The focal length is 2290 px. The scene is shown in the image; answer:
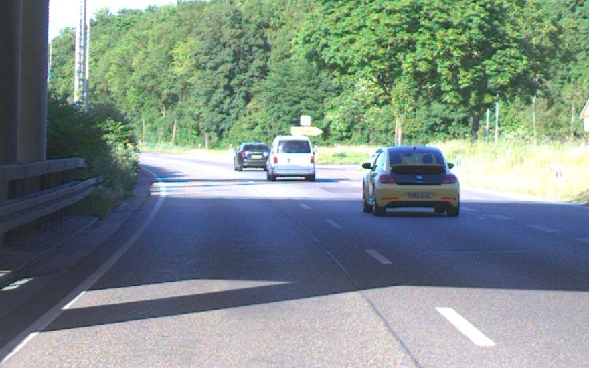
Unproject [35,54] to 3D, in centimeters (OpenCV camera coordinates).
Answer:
(-406, -201, 3590)

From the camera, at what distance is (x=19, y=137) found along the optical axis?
35.8 m

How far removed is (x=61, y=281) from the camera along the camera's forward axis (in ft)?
88.3

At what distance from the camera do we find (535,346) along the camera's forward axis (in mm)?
17841

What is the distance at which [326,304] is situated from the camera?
73.7 ft

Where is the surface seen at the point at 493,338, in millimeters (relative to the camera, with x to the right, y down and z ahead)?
(1600, 1235, 18407)

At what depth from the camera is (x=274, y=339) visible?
1838cm

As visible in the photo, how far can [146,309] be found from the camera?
21.8m

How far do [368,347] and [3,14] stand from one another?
47.0 feet

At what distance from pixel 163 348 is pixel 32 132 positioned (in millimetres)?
18703

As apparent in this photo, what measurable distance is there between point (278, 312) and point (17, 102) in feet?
49.0

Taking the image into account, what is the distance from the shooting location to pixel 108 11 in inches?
2898

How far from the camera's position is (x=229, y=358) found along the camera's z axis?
657 inches

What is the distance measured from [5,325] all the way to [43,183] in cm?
1394

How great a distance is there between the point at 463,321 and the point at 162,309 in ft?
10.3

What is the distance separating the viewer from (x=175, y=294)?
78.7 feet

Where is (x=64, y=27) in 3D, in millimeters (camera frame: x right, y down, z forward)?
(-4126, -2797, 41163)

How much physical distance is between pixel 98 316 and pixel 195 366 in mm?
4675
